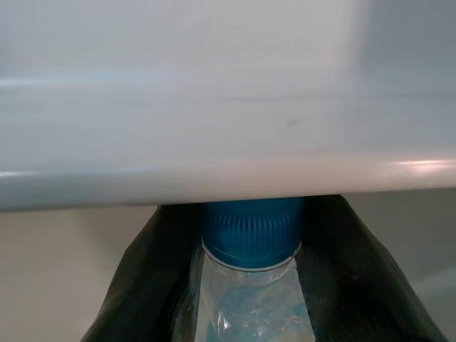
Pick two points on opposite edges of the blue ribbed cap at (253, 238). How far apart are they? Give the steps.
Physical size: about 1.8 cm
Edge pixels: (251, 200), (255, 268)
Size in the image = sqrt((255 - 251)^2 + (268 - 200)^2) = 68 px
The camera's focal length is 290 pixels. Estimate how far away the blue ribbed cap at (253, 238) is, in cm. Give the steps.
Depth = focal length * physical size / size in the image = 290 * 1.8 / 68 = 7.7 cm
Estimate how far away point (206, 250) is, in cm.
7.7
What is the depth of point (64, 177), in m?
0.088
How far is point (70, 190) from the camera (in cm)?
8.7
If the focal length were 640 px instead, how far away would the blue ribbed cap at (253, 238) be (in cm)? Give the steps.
Depth = focal length * physical size / size in the image = 640 * 1.8 / 68 = 16.9 cm
